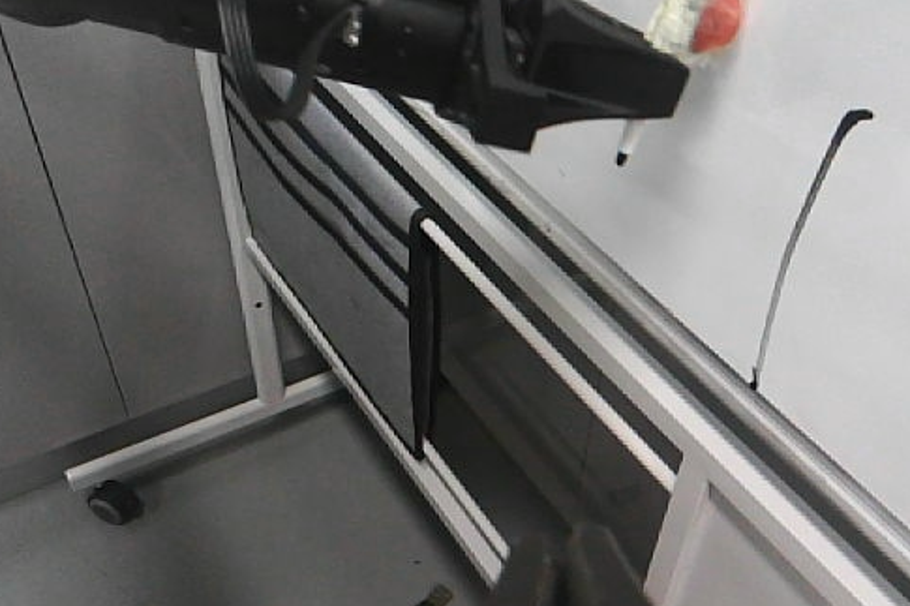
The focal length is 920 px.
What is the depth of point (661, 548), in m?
0.550
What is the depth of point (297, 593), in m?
1.232
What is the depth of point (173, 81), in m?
0.980
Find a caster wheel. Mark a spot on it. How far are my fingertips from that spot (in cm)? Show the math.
Where the fingertips would meet: pixel (569, 601), depth: about 11.7 cm
Caster wheel: pixel (113, 505), depth: about 127.2 cm
Ahead = object depth - fingertip depth = 127.2 - 11.7 = 115.5 cm
Right of the fingertips: about -62.0 cm
Down from the fingertips: about 17.9 cm
Total distance = sqrt(ahead^2 + right^2 + down^2) = sqrt(115.5^2 + (-62.0)^2 + 17.9^2) = 132.3 cm
